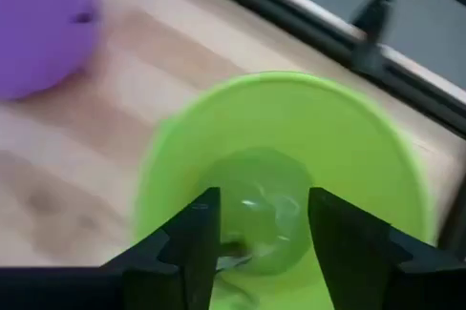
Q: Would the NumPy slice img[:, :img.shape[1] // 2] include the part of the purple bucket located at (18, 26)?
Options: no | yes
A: yes
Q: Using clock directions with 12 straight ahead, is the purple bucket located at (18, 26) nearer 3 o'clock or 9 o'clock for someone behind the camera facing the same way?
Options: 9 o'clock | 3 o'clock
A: 9 o'clock
